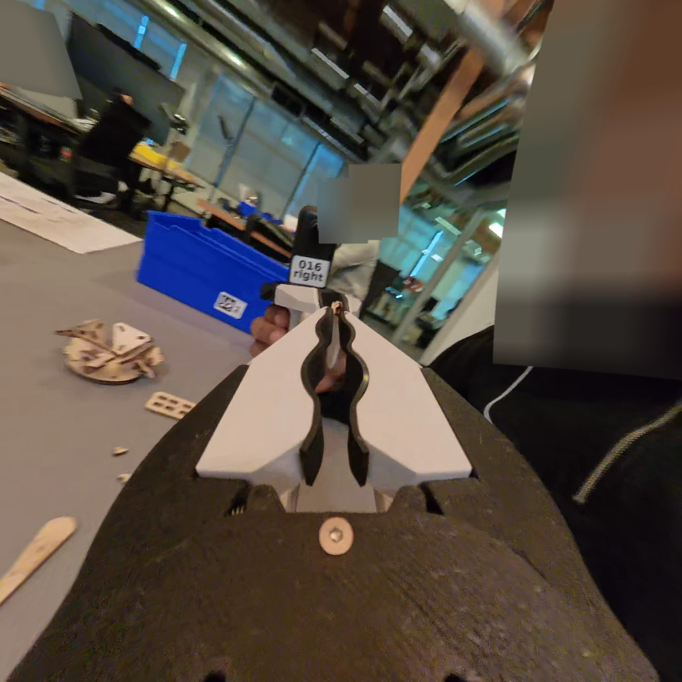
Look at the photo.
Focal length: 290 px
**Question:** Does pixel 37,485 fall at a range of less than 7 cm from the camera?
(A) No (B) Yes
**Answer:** (A)

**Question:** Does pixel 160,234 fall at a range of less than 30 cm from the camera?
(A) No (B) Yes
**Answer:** (A)

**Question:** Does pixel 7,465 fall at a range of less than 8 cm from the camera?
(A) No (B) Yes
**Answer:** (A)

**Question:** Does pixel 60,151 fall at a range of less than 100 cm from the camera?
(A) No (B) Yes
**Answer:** (A)

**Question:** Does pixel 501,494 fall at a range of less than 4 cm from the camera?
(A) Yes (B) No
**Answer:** (B)

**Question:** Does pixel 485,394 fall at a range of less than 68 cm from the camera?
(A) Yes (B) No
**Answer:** (A)

